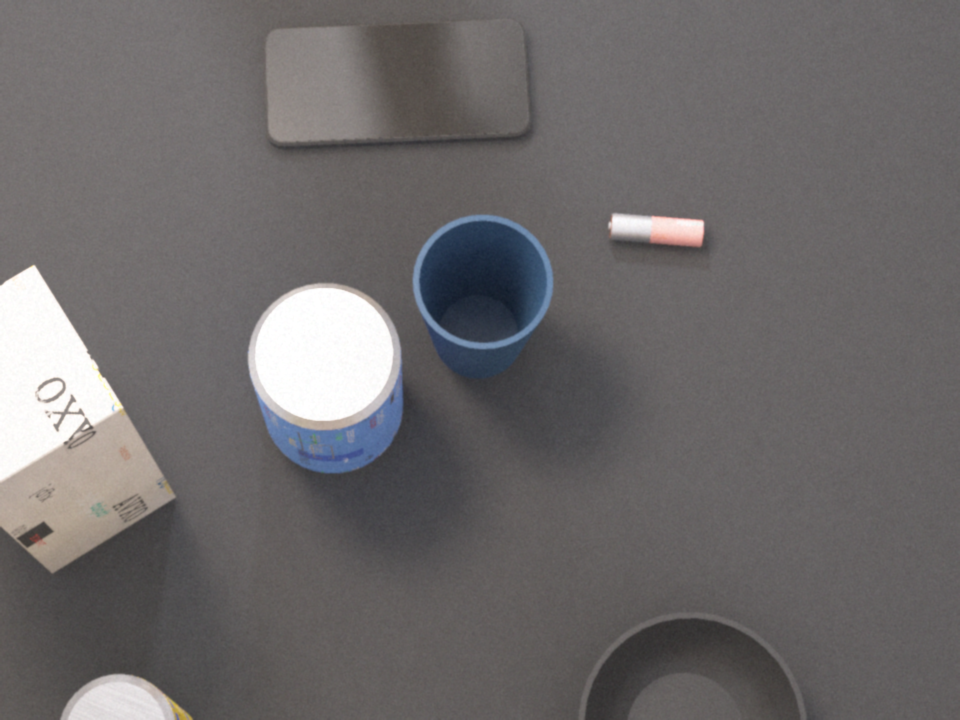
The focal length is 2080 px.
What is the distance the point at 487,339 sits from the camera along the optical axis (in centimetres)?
112.0

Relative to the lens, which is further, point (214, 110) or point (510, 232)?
point (214, 110)

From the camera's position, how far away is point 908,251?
3.753ft

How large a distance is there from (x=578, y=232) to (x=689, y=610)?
0.706ft

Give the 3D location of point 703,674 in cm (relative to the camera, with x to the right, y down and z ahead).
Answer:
(11.6, 16.3, 107.7)

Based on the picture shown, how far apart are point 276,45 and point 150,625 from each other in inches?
12.88

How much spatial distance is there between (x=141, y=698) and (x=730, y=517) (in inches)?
13.27

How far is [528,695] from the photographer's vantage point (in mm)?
1076

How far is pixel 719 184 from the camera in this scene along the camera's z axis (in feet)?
3.776

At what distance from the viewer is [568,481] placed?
43.53 inches

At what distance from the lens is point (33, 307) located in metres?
0.913

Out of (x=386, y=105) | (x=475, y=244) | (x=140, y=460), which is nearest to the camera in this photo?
(x=140, y=460)

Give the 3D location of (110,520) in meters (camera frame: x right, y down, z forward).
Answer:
(-0.188, 0.082, 1.060)

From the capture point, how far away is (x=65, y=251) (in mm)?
1131

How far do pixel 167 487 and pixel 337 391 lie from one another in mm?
125

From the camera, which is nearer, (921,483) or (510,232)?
(510,232)

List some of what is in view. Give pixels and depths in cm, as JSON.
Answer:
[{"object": "battery", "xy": [656, 230], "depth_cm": 112.8}, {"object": "can", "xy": [328, 377], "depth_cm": 100.3}]

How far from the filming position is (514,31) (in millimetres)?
1162
